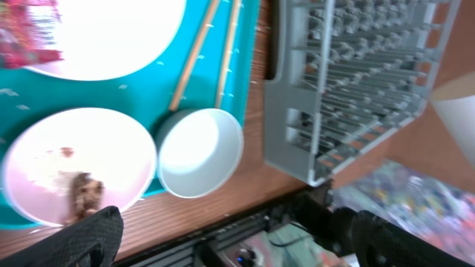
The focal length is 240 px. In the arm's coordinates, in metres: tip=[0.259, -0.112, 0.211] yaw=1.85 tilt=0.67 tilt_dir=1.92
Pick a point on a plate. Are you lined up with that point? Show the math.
Plate: pixel (114, 33)
Going straight down, the gripper lands at: (109, 99)
Error right in the image ≈ 0.015 m
Error up in the image ≈ 0.064 m
Image right, in the arm's axes = (cos(yaw), sin(yaw)) = (cos(1.85), sin(1.85)) = (-0.276, 0.961)
Image up, in the arm's axes = (-sin(yaw), cos(yaw)) = (-0.961, -0.276)
Move = error right * image right + error up * image up = 0.015 * (-0.276, 0.961) + 0.064 * (-0.961, -0.276) = (-0.066, -0.003) m
Goal = tip + move = (0.259, -0.112) + (-0.066, -0.003) = (0.193, -0.115) m
Length of the move = sqrt((-0.066)^2 + (-0.003)^2) = 0.066 m
Lined up (within 0.02 m)? 0.066 >= 0.02, so no
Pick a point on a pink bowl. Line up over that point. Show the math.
Pink bowl: pixel (111, 142)
Going straight down, the gripper lands at: (109, 99)
Error right in the image ≈ -0.008 m
Error up in the image ≈ -0.043 m
Image right, in the arm's axes = (cos(yaw), sin(yaw)) = (cos(1.85), sin(1.85)) = (-0.276, 0.961)
Image up, in the arm's axes = (-sin(yaw), cos(yaw)) = (-0.961, -0.276)
Move = error right * image right + error up * image up = -0.008 * (-0.276, 0.961) + (-0.043) * (-0.961, -0.276) = (0.044, 0.004) m
Goal = tip + move = (0.259, -0.112) + (0.044, 0.004) = (0.303, -0.108) m
Length of the move = sqrt(0.044^2 + 0.004^2) = 0.044 m
Lined up before moving (within 0.02 m)? 0.044 >= 0.02, so no
